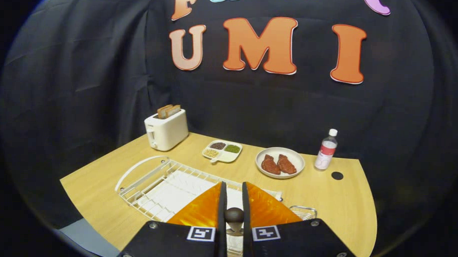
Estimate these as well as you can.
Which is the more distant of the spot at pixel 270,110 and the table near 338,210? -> the spot at pixel 270,110
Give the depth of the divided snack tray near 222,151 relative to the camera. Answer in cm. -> ~68.5 centimetres
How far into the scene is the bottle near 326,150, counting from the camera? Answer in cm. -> ~50.9 centimetres
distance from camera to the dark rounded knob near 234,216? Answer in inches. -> ~3.7 inches
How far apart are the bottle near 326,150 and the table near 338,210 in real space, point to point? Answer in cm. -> ~25.5 centimetres
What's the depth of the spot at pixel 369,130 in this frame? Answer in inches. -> ~20.8 inches
